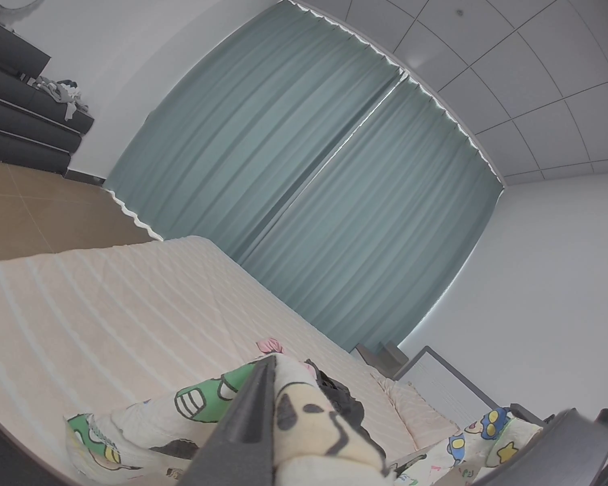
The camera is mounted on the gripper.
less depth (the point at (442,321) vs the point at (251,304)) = The point at (251,304).
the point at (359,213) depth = 1.78 metres.
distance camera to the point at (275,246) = 1.72 metres.
